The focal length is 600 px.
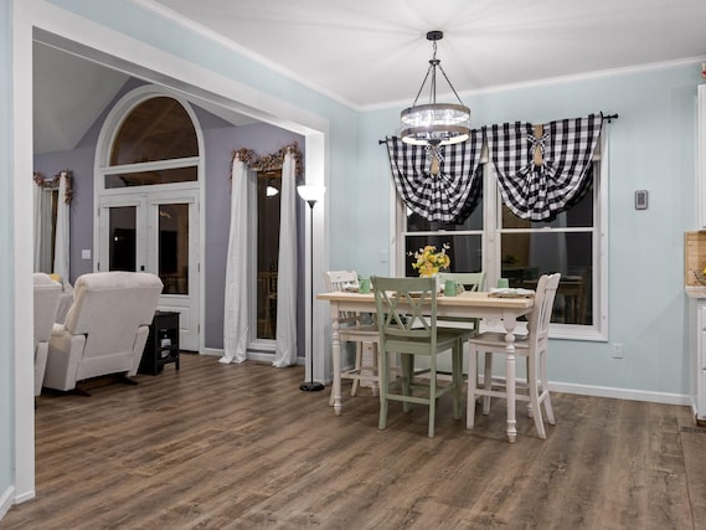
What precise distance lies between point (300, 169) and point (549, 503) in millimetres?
4334

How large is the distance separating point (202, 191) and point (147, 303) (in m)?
2.05

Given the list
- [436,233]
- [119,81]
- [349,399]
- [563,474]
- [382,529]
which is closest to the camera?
[382,529]

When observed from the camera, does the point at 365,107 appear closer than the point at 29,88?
No

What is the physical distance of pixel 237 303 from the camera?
6530 mm

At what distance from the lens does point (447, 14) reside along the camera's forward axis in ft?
12.4

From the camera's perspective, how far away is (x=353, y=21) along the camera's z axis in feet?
12.8

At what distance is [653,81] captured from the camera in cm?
477

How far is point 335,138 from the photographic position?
5.67 metres

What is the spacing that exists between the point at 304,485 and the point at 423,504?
0.61m

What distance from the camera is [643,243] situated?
4.79m

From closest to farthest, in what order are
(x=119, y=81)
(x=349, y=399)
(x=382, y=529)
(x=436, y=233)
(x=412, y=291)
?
(x=382, y=529), (x=412, y=291), (x=349, y=399), (x=436, y=233), (x=119, y=81)

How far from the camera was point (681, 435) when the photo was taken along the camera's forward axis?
3.86 meters

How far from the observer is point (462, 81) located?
521 centimetres

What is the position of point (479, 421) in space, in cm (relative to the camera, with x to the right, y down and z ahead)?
(87, 108, 417)

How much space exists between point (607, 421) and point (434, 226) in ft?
7.83

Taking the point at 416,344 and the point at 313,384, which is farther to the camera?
the point at 313,384

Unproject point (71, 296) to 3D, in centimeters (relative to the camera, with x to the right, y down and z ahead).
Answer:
(-266, 29, 567)

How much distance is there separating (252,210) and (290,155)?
2.67ft

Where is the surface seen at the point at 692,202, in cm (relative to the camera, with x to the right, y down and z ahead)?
(260, -47, 463)

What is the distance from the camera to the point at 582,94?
198 inches

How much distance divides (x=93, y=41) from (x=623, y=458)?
3685 millimetres

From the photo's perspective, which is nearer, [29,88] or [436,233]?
[29,88]
